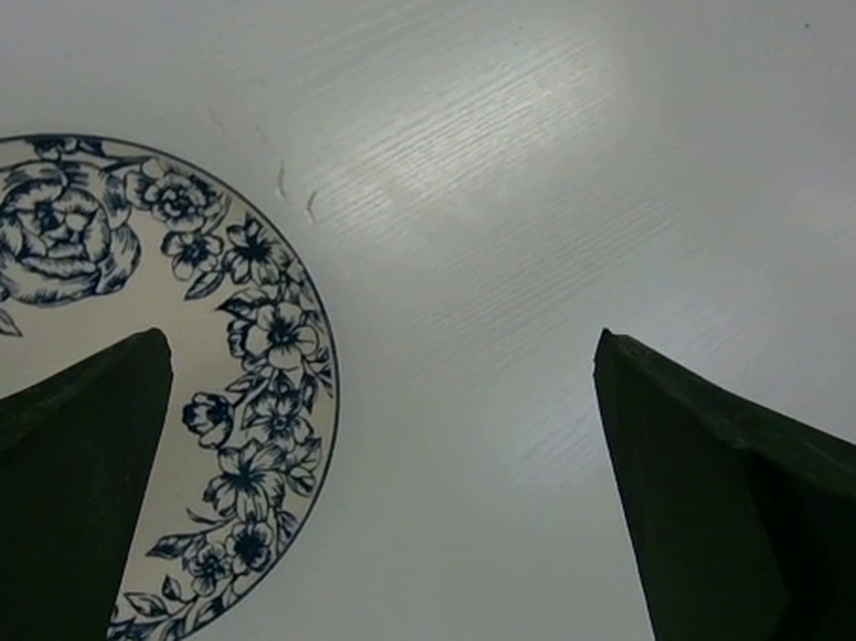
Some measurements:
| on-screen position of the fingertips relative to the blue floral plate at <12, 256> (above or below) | below |
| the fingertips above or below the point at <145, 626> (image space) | above |
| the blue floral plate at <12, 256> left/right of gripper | left |
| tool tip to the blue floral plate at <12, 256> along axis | 4in |
